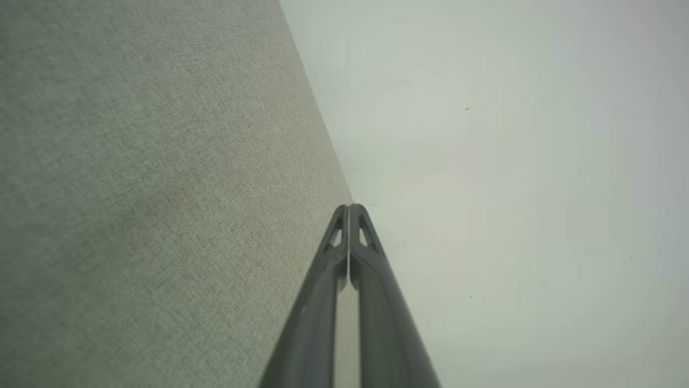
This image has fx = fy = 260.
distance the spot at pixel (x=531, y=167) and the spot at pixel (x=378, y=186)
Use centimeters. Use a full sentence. The distance separating the spot at pixel (x=531, y=167) and the spot at pixel (x=378, y=186) is roughly 33.9 cm.
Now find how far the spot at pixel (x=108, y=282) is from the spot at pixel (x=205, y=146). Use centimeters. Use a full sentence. The straight-line distance between the spot at pixel (x=205, y=146) and the spot at pixel (x=108, y=282) is 10.4 cm.
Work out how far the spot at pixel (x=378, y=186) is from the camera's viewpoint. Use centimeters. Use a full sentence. The spot at pixel (x=378, y=186) has a depth from the camera of 63.5 cm.
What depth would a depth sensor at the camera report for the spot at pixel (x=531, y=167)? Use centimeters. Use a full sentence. Along the camera's viewing axis, the spot at pixel (x=531, y=167) is 56.2 cm out.
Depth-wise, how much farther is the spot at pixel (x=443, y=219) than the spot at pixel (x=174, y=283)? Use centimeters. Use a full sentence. The distance from the camera to the spot at pixel (x=443, y=219) minus the distance to the spot at pixel (x=174, y=283) comes out to 51.0 cm.
